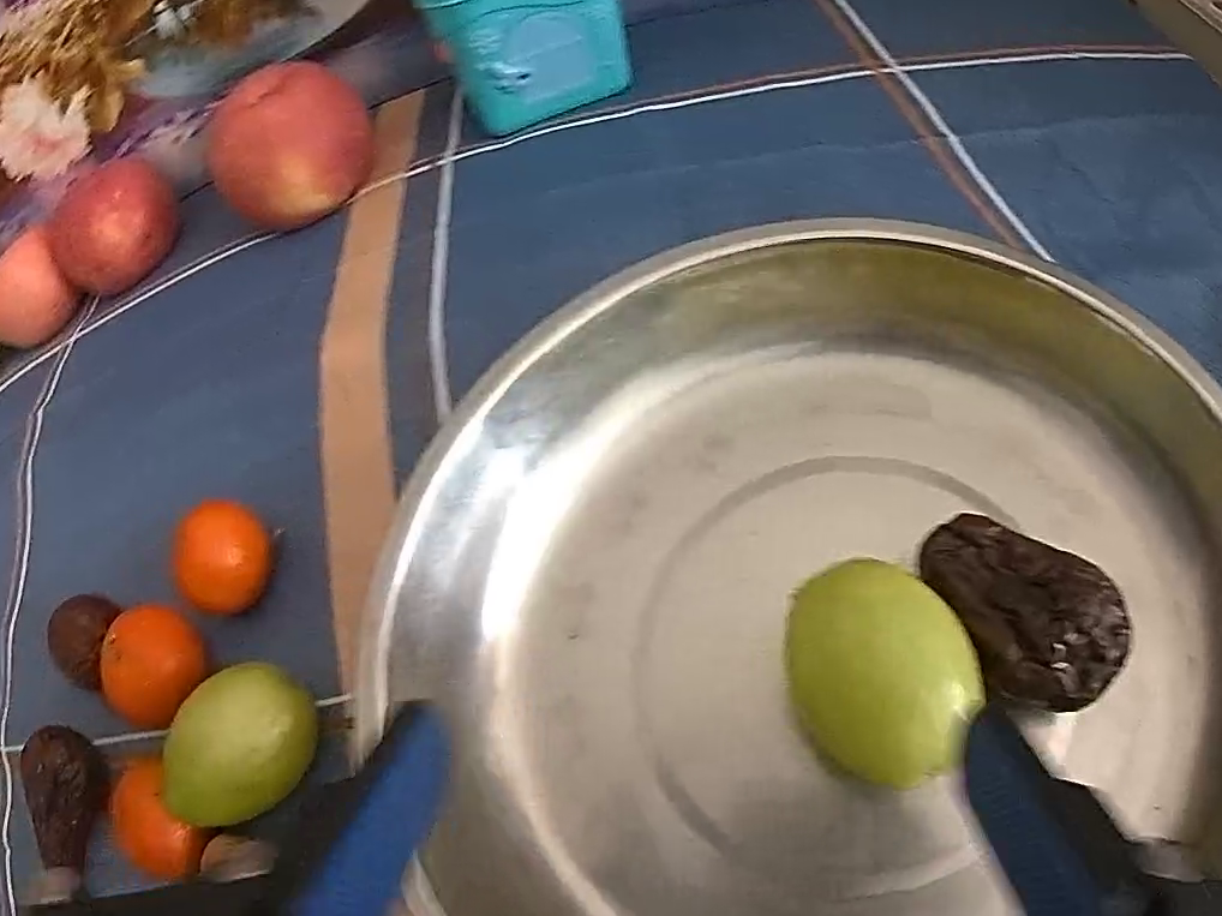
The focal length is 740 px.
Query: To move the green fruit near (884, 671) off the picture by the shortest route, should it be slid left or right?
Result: right
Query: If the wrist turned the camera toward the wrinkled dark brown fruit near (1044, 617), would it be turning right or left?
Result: right
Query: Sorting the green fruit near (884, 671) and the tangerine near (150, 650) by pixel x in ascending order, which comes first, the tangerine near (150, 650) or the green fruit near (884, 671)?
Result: the tangerine
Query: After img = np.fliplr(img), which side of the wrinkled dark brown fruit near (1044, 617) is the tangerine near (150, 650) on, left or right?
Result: right
